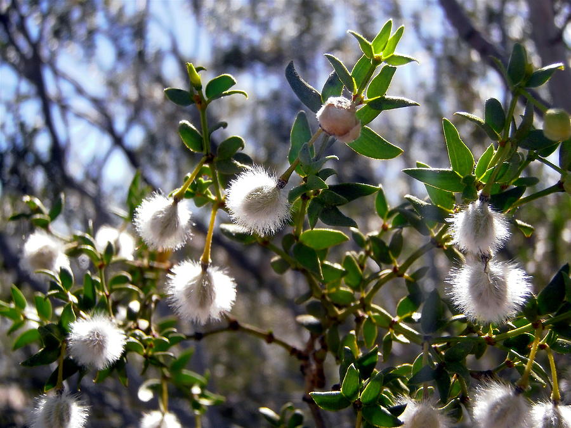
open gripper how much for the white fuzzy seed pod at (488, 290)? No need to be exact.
0.01 m

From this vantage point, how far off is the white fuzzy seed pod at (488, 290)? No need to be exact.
0.10 m

